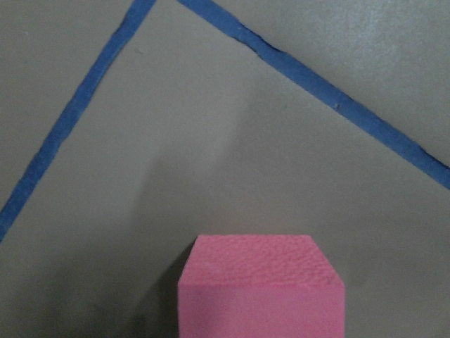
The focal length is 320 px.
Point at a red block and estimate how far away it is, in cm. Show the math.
Position in the image: (247, 285)
Edges: (178, 286), (344, 286)
Size in pixels = 344 - 178 = 166 px
Actual size: about 5.9 cm
Depth = focal length * actual size / size in pixels = 320 * 5.9 / 166 = 11.4 cm
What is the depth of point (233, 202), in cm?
17.2
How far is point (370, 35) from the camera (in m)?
0.161
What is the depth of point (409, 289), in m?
0.172
